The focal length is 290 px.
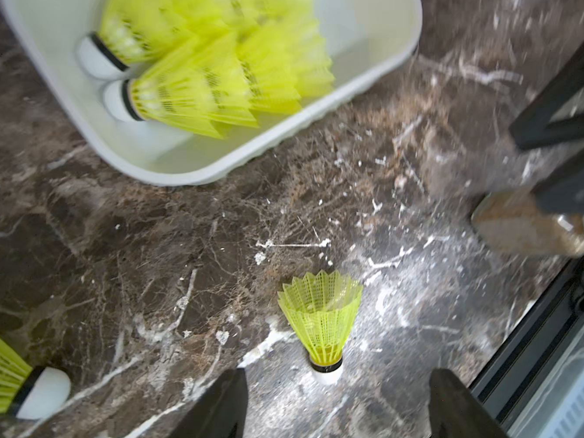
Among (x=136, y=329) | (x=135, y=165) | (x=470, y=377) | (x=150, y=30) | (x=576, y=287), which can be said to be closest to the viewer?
(x=135, y=165)

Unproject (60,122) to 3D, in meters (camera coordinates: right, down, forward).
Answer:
(-0.166, -0.066, 0.241)

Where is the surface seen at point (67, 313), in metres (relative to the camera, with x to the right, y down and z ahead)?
(-0.154, 0.062, 0.231)

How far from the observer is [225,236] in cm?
24.8

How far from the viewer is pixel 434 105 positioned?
282mm

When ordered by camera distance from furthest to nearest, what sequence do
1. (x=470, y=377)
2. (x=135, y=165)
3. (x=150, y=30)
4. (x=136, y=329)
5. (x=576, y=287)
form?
(x=576, y=287) > (x=470, y=377) > (x=136, y=329) > (x=150, y=30) > (x=135, y=165)

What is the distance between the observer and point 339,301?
0.743ft

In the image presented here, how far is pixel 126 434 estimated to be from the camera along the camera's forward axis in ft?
0.76

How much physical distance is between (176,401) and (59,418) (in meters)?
0.07

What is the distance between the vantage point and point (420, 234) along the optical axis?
0.886 ft

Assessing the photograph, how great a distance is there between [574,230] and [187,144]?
30.3cm

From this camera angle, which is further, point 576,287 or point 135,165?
point 576,287

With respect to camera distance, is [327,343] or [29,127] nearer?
[327,343]

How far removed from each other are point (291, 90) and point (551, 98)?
0.15 meters

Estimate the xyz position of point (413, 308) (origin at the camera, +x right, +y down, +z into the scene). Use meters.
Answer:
(0.115, 0.079, 0.264)

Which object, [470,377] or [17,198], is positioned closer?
[17,198]

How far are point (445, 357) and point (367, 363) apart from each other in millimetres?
81

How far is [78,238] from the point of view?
236 millimetres

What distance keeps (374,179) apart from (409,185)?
1.44 inches

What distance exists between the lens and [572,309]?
285 mm

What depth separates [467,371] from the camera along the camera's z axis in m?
0.27

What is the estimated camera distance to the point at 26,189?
23.5cm

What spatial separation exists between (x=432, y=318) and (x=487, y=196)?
0.13m
